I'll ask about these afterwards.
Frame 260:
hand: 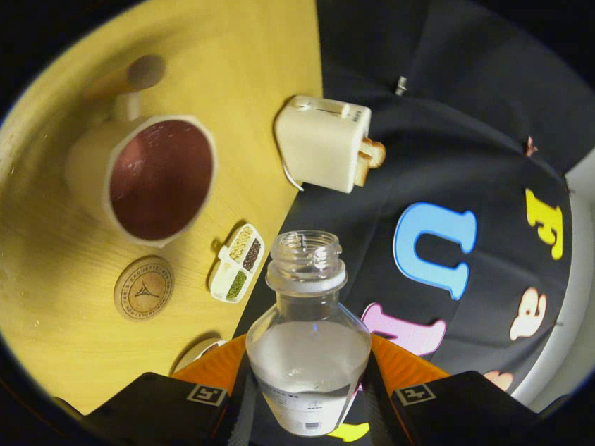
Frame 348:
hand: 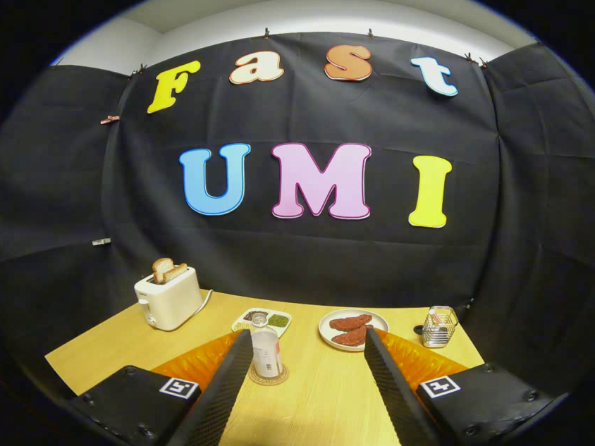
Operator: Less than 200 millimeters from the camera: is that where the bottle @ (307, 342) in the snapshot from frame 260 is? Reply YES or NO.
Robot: YES
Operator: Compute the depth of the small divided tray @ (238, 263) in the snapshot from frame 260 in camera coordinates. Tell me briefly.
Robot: The depth is 393 millimeters.
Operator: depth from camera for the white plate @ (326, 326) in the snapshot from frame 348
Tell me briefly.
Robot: It's roughly 588 millimeters from the lens.
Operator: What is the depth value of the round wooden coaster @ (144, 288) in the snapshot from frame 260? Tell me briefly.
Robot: It's about 212 millimeters away.
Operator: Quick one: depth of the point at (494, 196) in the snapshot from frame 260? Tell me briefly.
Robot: Roughly 651 millimeters.
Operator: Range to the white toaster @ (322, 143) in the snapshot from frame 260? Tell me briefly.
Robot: Looks like 369 millimeters.
